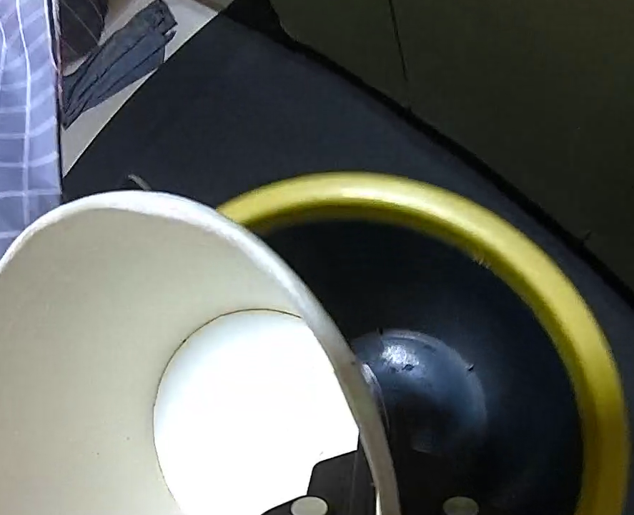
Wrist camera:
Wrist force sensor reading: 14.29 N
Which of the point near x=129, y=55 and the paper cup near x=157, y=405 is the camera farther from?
The point near x=129, y=55 is farther.
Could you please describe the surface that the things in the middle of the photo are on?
A flat black surface
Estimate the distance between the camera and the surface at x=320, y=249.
Maybe 201 millimeters.
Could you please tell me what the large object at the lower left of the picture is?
A white cup-like container
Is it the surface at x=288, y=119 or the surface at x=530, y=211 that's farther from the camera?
The surface at x=288, y=119 is further away.
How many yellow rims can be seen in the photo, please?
One
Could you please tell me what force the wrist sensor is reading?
The wrist force sensor is reading 14.29 N.
